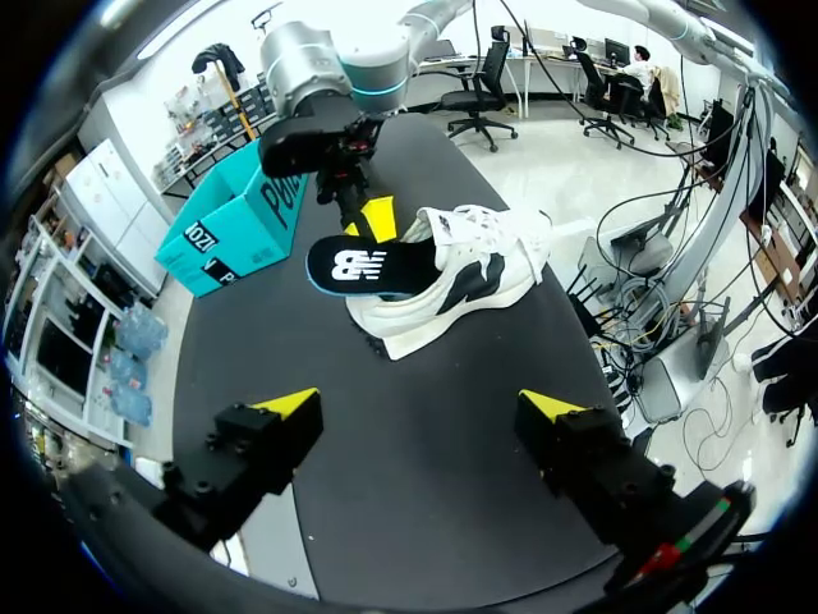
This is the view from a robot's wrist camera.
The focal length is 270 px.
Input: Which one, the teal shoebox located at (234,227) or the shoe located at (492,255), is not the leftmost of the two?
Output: the shoe
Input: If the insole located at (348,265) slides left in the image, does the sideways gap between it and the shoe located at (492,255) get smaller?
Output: no
